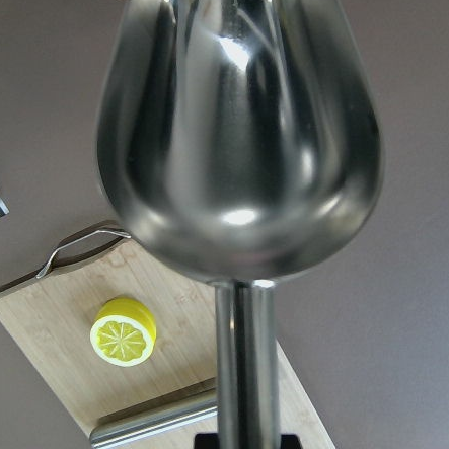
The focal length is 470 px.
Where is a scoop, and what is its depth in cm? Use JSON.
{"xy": [239, 139], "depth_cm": 13.1}
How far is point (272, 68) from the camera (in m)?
0.131
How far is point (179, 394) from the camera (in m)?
0.474
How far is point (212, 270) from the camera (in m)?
0.139
